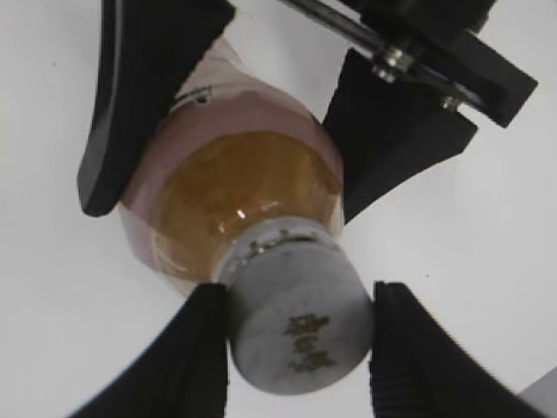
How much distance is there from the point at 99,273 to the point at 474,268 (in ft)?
0.846

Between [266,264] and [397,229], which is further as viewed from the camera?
[397,229]

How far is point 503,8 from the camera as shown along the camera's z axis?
0.346m

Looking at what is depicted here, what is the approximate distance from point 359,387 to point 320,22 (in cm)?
33.8

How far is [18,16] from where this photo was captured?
0.277 m

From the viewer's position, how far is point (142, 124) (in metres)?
0.143

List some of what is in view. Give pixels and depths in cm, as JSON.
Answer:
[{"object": "cap", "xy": [302, 332], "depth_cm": 11.0}]

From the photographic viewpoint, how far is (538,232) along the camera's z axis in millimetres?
427

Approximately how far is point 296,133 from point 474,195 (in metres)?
0.277

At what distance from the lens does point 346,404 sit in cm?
43.9

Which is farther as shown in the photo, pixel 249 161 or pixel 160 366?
pixel 249 161

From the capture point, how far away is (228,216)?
136 millimetres

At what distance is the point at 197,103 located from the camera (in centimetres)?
15.3

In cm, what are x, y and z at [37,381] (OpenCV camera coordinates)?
(-14.1, 10.2, 35.5)

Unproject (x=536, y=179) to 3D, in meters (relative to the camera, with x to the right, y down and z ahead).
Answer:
(0.182, -0.021, 0.406)

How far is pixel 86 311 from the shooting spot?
0.346 meters

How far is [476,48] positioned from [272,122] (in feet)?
0.205

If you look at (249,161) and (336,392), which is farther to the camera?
(336,392)
